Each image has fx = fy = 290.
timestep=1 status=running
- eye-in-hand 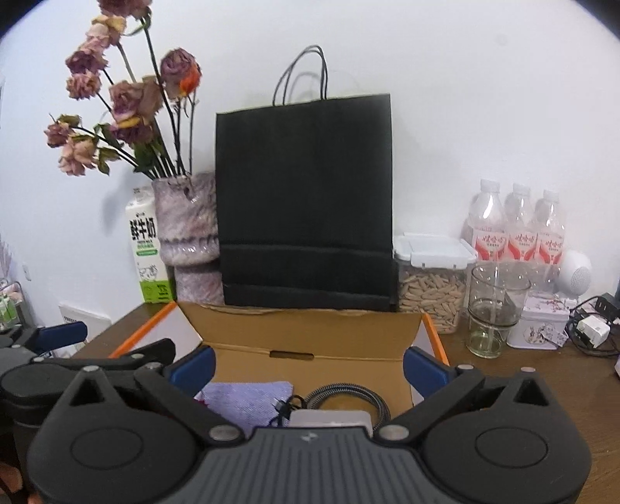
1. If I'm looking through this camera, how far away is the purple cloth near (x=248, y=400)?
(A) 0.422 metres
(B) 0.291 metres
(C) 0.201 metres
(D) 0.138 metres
B
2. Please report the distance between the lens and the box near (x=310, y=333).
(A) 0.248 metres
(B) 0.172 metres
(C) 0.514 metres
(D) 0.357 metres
D
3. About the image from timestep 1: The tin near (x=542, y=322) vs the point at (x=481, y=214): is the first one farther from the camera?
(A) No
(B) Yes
A
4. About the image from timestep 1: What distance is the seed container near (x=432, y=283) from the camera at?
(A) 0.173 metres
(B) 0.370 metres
B
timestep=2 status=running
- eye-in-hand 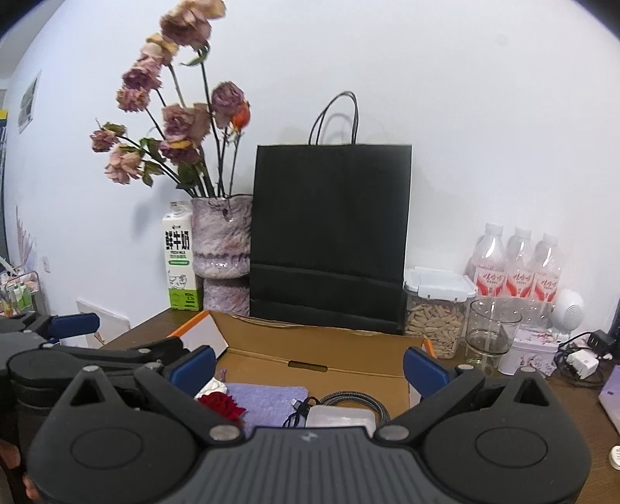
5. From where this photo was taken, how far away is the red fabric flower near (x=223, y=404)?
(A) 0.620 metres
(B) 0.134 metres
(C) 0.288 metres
C
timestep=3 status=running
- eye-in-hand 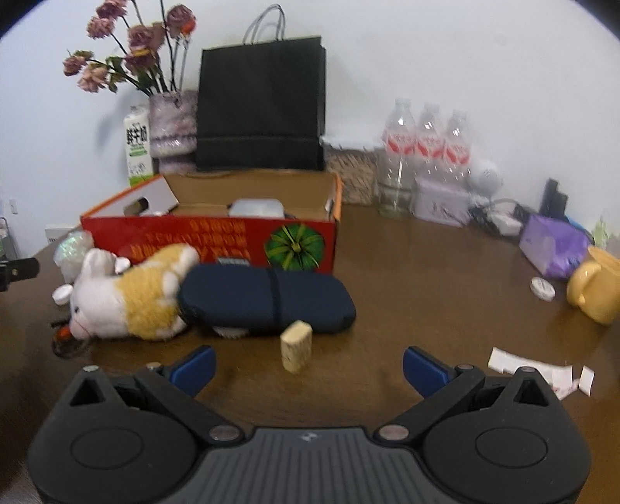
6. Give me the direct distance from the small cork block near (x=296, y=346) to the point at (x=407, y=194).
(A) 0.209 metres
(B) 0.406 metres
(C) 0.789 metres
B
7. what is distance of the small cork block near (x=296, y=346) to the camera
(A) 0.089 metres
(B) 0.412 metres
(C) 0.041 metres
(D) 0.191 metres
D
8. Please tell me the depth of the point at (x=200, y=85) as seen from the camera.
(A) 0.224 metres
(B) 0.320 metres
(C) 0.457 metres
C
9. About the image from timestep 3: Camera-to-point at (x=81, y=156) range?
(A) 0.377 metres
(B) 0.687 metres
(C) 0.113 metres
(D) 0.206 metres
B
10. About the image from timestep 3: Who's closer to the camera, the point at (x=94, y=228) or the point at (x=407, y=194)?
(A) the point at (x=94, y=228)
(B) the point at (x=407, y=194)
A
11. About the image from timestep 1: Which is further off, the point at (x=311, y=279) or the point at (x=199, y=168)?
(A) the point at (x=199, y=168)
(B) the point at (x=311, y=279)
A
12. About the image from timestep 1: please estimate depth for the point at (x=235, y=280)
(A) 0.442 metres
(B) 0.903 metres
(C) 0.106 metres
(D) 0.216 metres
A
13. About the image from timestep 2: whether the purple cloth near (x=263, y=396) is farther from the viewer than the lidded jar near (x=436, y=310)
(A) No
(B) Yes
A
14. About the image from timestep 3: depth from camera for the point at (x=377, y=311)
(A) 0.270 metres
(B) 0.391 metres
A
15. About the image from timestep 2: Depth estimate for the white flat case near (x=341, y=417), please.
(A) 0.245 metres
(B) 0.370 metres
A
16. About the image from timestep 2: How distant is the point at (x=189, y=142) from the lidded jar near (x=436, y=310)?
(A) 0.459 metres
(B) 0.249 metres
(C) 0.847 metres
A
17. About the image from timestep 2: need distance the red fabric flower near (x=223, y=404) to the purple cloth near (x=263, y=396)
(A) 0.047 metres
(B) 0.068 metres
B
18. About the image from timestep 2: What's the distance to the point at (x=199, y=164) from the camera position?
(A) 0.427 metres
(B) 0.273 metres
A
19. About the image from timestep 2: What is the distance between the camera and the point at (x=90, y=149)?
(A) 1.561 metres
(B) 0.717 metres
B
